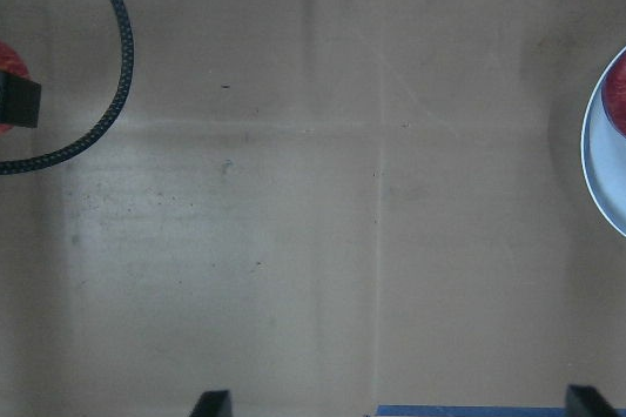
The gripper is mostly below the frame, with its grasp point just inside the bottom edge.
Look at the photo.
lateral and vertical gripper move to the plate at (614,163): Right by 0.18 m; up by 0.06 m.
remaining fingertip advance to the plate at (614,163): 0.26 m.
